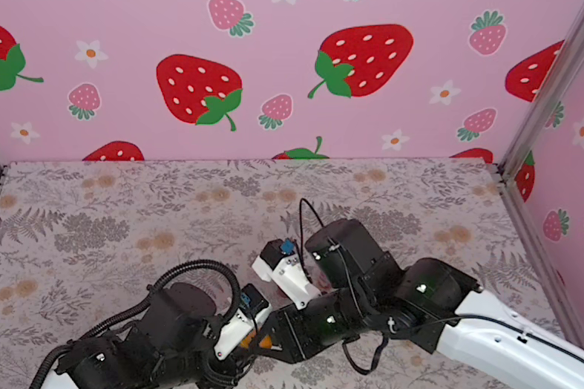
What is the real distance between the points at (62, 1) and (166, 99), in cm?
27.7
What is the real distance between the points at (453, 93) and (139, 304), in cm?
86.1
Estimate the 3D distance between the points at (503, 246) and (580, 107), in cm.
30.9
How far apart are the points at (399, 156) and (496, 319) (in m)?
0.819
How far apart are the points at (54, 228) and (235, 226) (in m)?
0.379
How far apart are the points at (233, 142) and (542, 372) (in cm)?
85.3
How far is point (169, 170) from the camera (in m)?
1.238
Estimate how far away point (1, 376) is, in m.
0.929
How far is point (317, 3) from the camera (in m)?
0.979
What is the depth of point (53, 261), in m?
1.077
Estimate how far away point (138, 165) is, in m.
1.249
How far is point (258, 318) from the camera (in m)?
0.659
